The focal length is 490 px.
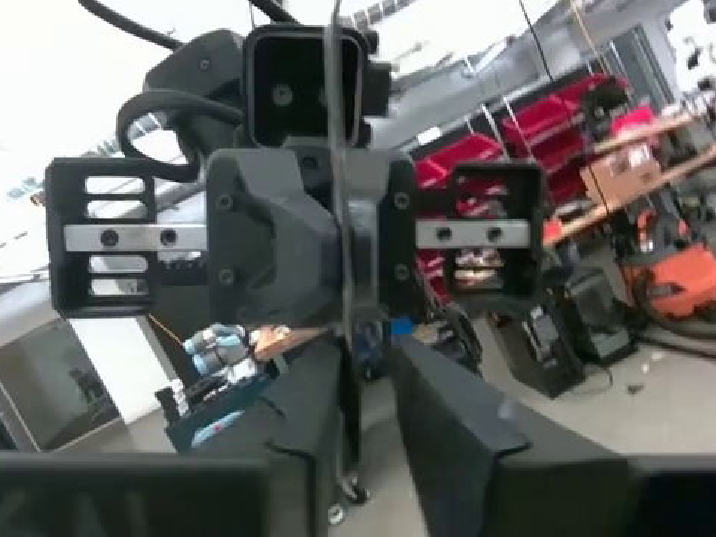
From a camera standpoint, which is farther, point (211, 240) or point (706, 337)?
point (706, 337)

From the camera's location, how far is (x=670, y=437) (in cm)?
203.9

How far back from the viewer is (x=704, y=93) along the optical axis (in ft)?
9.421

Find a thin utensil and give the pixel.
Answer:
(339, 178)

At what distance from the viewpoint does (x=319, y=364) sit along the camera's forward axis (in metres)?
0.087

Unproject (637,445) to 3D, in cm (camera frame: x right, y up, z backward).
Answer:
(115.0, -73.2, -208.1)

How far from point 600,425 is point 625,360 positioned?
0.594m

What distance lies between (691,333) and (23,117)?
14.298 ft

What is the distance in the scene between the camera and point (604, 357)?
2752mm

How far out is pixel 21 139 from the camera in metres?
3.325

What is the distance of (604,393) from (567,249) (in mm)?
1016

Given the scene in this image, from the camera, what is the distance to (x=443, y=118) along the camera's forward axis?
4.611m

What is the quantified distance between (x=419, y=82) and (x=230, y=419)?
356.3 centimetres

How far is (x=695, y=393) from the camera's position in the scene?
2223 millimetres

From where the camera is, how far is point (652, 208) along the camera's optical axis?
2.949 metres

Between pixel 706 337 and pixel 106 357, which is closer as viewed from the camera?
pixel 706 337

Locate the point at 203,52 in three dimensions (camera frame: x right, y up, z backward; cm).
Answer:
(-7.8, 10.8, -23.6)

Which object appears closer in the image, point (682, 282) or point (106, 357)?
point (682, 282)
